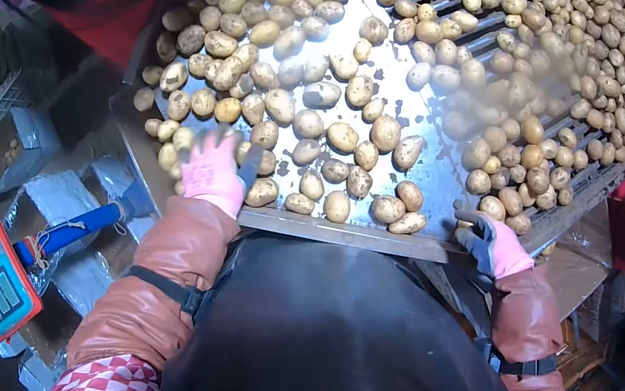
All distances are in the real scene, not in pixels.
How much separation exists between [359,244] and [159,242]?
11.97 inches

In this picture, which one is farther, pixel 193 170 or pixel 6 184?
pixel 6 184

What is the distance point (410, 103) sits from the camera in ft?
1.736

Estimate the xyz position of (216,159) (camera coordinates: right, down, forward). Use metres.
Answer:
(-0.137, -0.053, 0.445)

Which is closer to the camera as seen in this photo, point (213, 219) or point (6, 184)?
point (213, 219)

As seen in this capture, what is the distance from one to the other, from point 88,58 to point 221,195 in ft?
5.442

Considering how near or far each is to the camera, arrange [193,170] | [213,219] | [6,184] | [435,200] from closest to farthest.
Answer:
[213,219] → [193,170] → [435,200] → [6,184]

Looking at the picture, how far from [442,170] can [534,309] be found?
307 millimetres

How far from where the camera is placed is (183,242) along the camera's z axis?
36.5 centimetres

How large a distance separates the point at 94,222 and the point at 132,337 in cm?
68.0

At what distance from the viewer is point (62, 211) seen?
815mm

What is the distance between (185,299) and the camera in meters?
0.363

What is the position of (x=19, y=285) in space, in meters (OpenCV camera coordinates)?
(-0.570, 0.165, 0.407)

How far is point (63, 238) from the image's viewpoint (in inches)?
24.36

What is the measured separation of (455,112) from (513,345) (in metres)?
0.392

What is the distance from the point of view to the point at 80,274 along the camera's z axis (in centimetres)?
95.3

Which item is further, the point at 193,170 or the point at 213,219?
the point at 193,170

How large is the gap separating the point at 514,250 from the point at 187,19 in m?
0.641

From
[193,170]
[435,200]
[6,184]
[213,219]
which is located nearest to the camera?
[213,219]

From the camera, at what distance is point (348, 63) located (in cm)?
48.4

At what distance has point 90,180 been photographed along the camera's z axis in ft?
3.817

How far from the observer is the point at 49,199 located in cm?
79.0

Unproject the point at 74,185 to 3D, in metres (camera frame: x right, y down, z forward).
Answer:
(-0.888, -0.050, 0.960)
